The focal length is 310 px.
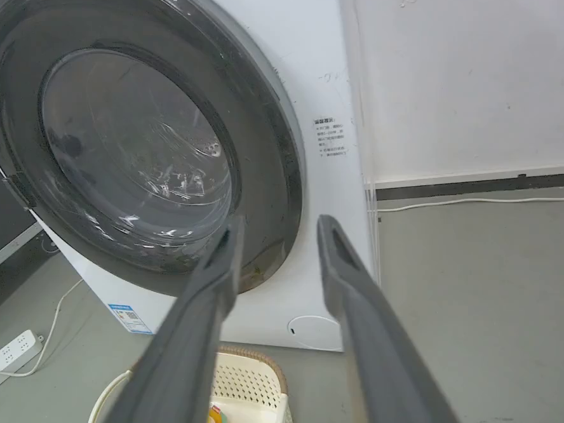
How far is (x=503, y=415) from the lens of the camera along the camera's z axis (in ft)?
1.614

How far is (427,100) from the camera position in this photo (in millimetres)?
800

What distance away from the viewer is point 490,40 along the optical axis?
0.695 m

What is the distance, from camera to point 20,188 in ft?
1.556

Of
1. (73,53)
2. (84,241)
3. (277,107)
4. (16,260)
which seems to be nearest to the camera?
(277,107)

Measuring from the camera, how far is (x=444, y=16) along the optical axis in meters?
0.686

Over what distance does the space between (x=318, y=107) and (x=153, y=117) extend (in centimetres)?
25.2

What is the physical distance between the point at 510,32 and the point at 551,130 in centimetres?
27.9

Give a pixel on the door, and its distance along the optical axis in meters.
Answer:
[136,152], 0.490 meters

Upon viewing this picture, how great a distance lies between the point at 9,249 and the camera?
41.83 inches

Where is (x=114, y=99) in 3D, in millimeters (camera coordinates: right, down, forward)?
(-242, -162, 434)

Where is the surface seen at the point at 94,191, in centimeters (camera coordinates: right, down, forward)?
(-32.5, -3.5, 52.5)

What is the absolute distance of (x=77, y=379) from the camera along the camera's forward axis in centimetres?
73.7

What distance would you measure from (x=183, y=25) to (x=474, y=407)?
2.231 ft

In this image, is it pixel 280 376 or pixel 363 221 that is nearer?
pixel 363 221

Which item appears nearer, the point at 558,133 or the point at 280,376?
the point at 280,376

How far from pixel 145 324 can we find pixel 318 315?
1.411 ft

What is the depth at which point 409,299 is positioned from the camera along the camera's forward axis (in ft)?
2.313
